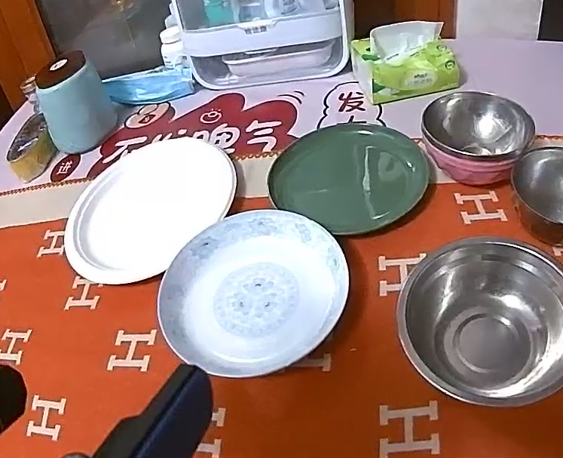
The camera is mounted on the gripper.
Question: Say which is nearer to the lens: the spot at pixel <510, 297> or the spot at pixel <24, 202>.
Answer: Measured from the camera, the closer of the spot at pixel <510, 297> and the spot at pixel <24, 202> is the spot at pixel <510, 297>.

Question: How far is the spot at pixel <302, 93> away from the spot at pixel <510, 297>? Measure in centimetres.
Answer: The spot at pixel <302, 93> and the spot at pixel <510, 297> are 43.8 centimeters apart.

Question: What's the range from the camera to the spot at pixel <14, 196>? Measure in centimetres.
Answer: The camera sees the spot at pixel <14, 196> at a depth of 66.1 centimeters.

Question: how far away is the spot at pixel <302, 93> from the camera in this shot
Measure in centimetres.
Answer: The camera is separated from the spot at pixel <302, 93> by 66.6 centimeters.

Question: The spot at pixel <24, 202> and the spot at pixel <14, 196>: distance? Measure in centimetres.
Answer: The Euclidean distance from the spot at pixel <24, 202> to the spot at pixel <14, 196> measures 3.9 centimeters.

Question: Along the camera's optical axis, how much farther is the spot at pixel <316, 157> than the spot at pixel <167, 456>? Measure in centimetres.
Answer: The depth gap between the spot at pixel <167, 456> and the farther spot at pixel <316, 157> is 44.3 centimeters.

